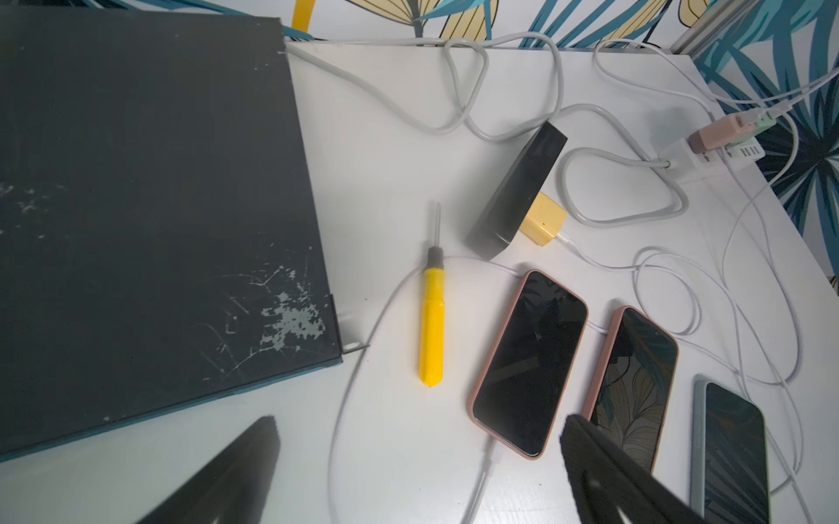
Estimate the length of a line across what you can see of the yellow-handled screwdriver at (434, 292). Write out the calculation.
True size: about 16.6 cm
Endpoints: (430, 386), (438, 202)
Size in pixels = sqrt((438 - 430)^2 + (386 - 202)^2) = 184 px
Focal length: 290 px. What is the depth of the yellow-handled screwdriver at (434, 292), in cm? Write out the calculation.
Distance from the camera = focal length * true size / size in pixels = 290 * 16.6 / 184 = 26.2 cm
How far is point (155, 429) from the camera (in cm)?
20.0
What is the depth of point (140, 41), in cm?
22.2
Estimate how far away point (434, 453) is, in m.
0.235
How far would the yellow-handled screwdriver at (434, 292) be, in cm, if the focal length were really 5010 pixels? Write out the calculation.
Distance from the camera = focal length * true size / size in pixels = 5010 * 16.6 / 184 = 452.0 cm
